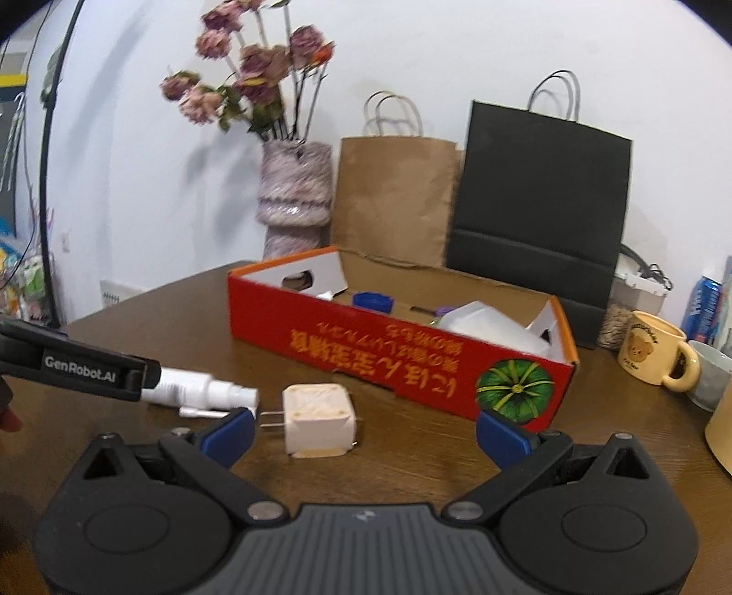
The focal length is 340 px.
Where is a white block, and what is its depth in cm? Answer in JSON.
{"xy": [319, 412], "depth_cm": 20.4}
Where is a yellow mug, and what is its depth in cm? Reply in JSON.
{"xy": [652, 348], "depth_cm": 33.6}
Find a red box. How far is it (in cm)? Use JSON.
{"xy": [438, 368], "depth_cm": 26.0}
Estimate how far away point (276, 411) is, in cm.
25.1
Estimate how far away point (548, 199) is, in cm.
40.3
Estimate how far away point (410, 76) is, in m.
0.489
